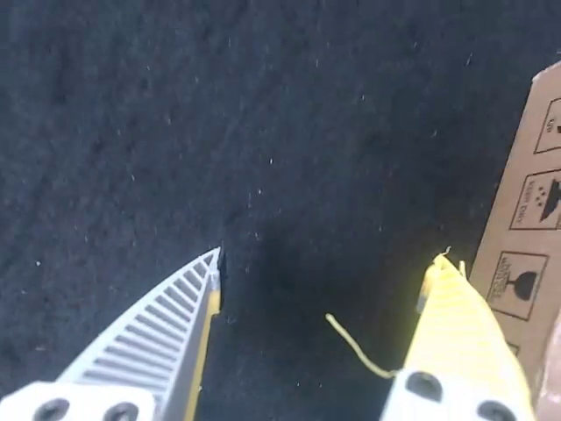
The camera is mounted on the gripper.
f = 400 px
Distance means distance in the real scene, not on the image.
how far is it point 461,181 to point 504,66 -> 2.1 inches.
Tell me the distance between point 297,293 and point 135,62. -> 4.3 inches.
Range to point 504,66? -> 6.7 inches.
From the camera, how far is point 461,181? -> 6.5 inches.
